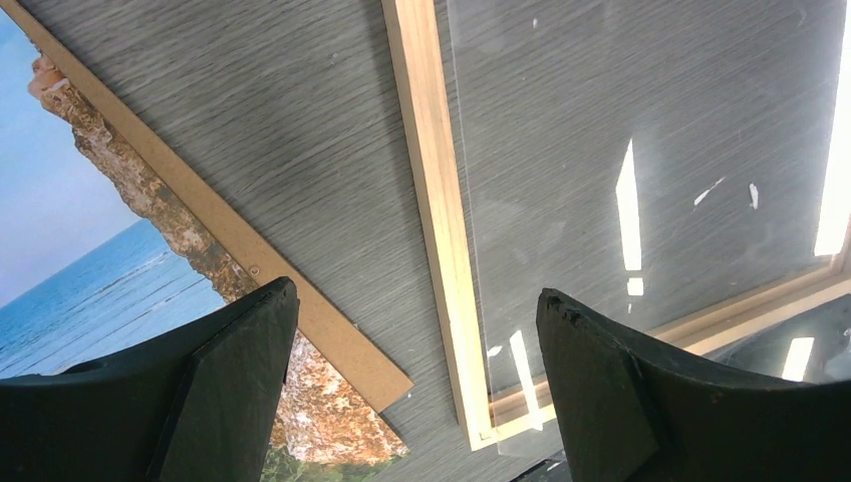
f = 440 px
The brown backing board located at (358, 360), left or right of the fingertips, and how much? Answer: It's 33 millimeters to the left.
Ignoring left-right and up-down, how far ahead of the fingers along the gripper's pointing direction is the brown backing board located at (358, 360)? Answer: Around 20 millimeters forward.
